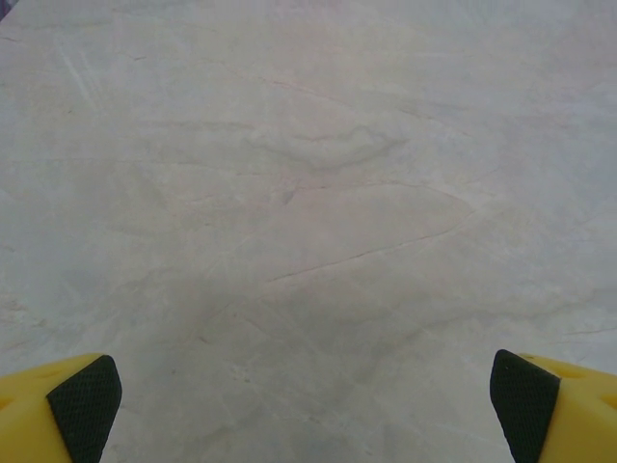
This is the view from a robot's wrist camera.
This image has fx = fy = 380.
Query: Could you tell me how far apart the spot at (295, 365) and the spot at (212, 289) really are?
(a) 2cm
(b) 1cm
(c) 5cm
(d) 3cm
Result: (c) 5cm
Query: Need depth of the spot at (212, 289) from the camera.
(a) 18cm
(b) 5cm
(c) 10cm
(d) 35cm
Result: (a) 18cm
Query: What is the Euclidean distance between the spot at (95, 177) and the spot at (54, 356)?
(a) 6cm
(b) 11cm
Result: (b) 11cm
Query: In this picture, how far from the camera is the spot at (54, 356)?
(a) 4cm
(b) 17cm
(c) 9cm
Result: (b) 17cm
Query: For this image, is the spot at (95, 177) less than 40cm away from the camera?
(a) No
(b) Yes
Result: (b) Yes
